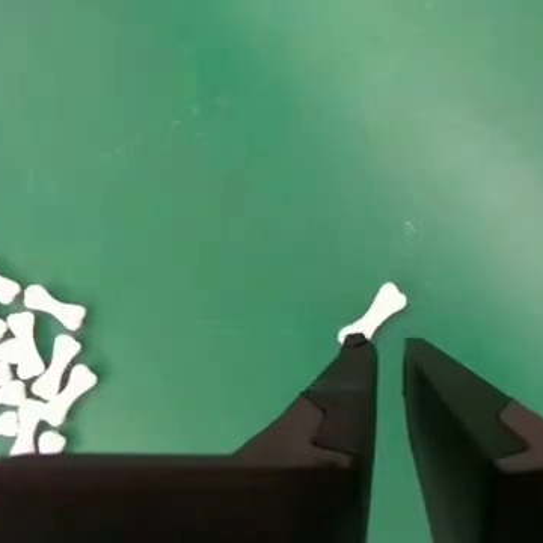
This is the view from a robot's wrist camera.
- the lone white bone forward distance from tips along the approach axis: 6 cm
